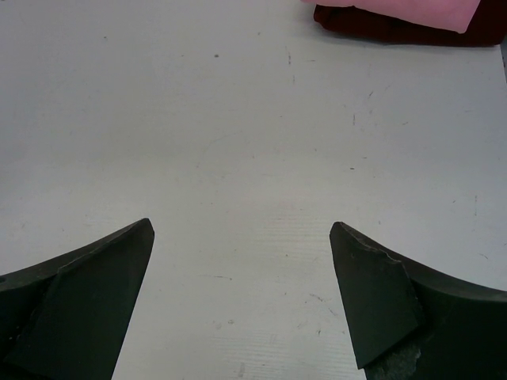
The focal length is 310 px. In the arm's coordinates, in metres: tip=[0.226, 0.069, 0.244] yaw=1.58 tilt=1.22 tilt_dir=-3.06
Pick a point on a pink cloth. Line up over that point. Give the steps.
Pink cloth: pixel (449, 15)
Where the gripper would land: (282, 270)
Offset right in the image ~ 0.215 m
Offset up in the image ~ 0.298 m
Image right, in the arm's axes = (cos(yaw), sin(yaw)) = (cos(1.58), sin(1.58)) = (-0.009, 1.000)
Image up, in the arm's axes = (-sin(yaw), cos(yaw)) = (-1.000, -0.009)
Move = offset right * image right + offset up * image up = 0.215 * (-0.009, 1.000) + 0.298 * (-1.000, -0.009) = (-0.300, 0.212) m
Target = tip + move = (0.226, 0.069) + (-0.300, 0.212) = (-0.074, 0.281) m
Distance to move = sqrt((-0.300)**2 + 0.212**2) = 0.367 m
Already lined up (within 0.02 m)? 0.367 >= 0.02, so no
